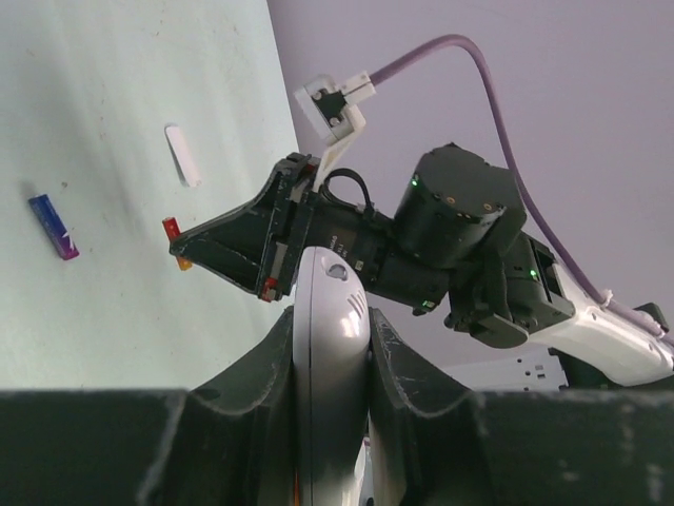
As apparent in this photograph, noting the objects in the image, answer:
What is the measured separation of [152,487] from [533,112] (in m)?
0.819

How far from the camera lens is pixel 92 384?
27.2cm

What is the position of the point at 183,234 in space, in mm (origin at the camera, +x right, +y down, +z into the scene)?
(-120, -17, 315)

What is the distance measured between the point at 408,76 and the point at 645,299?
0.595m

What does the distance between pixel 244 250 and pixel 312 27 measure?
2.105ft

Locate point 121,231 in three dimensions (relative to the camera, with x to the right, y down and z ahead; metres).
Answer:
(-0.171, -0.019, 0.318)

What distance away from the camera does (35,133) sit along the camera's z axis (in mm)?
261

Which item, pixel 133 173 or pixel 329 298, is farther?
pixel 133 173

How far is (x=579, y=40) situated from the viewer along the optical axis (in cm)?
67.9

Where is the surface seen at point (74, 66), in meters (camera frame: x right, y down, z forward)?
(-0.195, -0.138, 0.298)

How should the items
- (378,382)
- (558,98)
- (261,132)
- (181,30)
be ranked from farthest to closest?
(558,98) → (261,132) → (181,30) → (378,382)

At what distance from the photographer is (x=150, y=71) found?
38.2cm

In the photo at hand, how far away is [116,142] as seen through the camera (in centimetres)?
32.7

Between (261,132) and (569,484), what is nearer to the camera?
(569,484)

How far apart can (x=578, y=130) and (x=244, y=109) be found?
56.4cm

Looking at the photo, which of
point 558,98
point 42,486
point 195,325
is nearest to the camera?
point 42,486

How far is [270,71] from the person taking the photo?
686 millimetres

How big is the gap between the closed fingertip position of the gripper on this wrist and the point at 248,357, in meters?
0.056

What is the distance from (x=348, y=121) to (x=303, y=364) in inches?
7.75

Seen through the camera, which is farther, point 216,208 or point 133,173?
point 216,208

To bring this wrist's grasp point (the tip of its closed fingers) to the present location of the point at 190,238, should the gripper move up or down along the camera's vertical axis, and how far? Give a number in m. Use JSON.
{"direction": "up", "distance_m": 0.031}

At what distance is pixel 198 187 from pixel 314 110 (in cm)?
21.8

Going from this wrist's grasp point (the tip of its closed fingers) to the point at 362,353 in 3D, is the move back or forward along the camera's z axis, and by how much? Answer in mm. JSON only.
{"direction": "back", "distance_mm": 48}

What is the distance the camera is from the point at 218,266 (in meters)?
0.314

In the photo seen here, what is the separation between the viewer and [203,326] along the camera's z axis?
401mm

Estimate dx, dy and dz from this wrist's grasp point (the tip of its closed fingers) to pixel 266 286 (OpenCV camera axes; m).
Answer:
(-0.051, 0.004, 0.146)

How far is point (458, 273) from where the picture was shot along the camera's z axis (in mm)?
290
